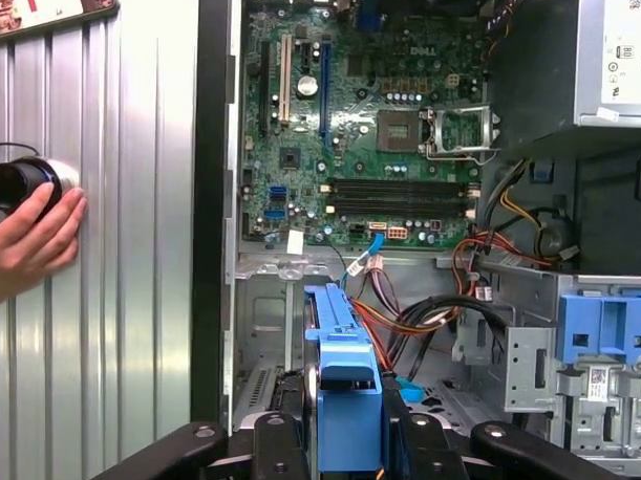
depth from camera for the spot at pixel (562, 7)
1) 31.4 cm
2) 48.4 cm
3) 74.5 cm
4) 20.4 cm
1
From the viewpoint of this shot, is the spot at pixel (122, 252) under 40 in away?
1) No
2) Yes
2
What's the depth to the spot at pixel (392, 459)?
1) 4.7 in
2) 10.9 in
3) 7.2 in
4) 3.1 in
1
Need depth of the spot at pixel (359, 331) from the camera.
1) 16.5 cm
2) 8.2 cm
1
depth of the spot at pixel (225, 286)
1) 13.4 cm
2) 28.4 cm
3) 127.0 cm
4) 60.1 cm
2
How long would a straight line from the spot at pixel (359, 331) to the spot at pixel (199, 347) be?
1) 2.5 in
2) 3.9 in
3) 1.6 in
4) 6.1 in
4
